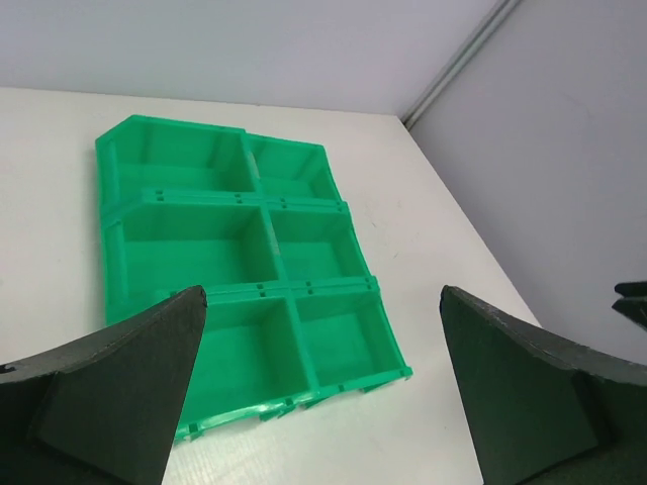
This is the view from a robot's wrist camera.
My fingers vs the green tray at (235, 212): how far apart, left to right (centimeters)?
Should be 10.9 centimeters left.
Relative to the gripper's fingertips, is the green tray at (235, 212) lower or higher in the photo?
The green tray at (235, 212) is higher in the photo.
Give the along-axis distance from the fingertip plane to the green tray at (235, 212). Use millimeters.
The green tray at (235, 212): 257 millimeters.
